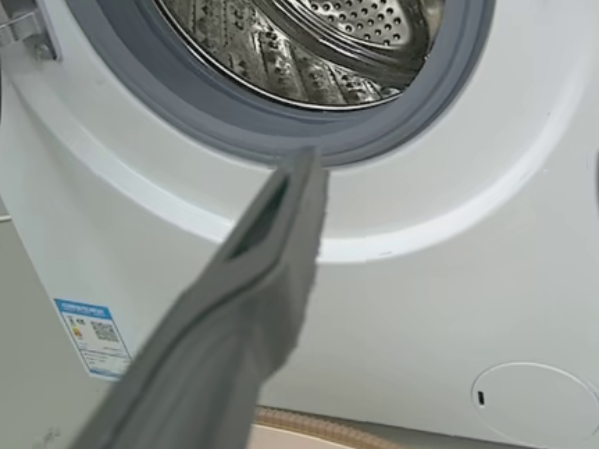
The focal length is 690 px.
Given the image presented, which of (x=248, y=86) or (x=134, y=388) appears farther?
(x=248, y=86)

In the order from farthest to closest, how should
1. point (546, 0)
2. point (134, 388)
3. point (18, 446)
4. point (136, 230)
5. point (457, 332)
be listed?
point (18, 446) → point (136, 230) → point (457, 332) → point (546, 0) → point (134, 388)

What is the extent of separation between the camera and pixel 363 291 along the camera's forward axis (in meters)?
0.590

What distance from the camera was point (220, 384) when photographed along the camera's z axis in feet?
0.263

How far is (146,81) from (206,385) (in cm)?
53.4

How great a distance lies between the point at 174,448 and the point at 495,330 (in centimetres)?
51.7

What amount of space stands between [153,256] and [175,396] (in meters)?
0.604

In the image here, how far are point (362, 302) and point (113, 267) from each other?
247mm

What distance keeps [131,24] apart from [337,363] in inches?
13.63

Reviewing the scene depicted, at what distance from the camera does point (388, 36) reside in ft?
2.823

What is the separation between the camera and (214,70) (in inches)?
25.01

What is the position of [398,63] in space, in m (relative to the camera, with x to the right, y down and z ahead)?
(0.120, -0.203, 0.851)

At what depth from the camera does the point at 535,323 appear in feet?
1.758

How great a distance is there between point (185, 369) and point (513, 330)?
0.509m

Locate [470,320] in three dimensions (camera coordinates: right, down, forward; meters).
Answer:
(0.138, 0.079, 0.562)

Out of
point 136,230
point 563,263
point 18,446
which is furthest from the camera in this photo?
point 18,446

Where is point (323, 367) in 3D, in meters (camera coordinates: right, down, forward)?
(0.023, 0.132, 0.673)

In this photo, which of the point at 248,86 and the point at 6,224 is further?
the point at 6,224

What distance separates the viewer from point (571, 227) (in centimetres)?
46.8

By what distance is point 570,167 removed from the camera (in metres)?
0.439

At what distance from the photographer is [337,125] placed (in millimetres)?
548

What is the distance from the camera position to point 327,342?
0.649 m

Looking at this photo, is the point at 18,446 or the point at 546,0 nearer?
the point at 546,0
